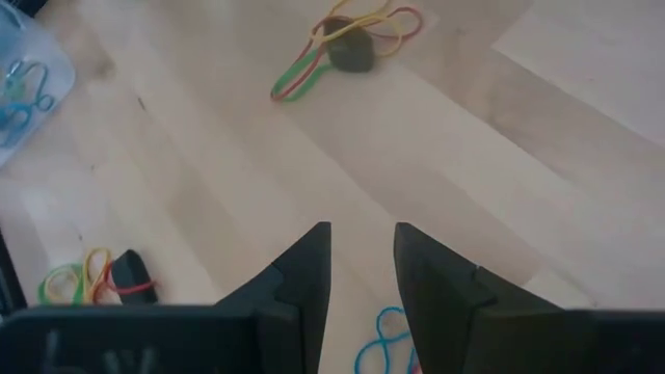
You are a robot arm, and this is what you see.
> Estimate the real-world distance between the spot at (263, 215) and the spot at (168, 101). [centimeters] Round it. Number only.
17
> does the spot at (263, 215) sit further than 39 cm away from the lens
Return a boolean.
false
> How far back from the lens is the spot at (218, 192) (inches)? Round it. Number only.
12
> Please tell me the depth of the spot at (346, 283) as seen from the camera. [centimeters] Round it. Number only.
24
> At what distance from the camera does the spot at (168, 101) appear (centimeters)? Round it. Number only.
35
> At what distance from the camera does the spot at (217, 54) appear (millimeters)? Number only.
340
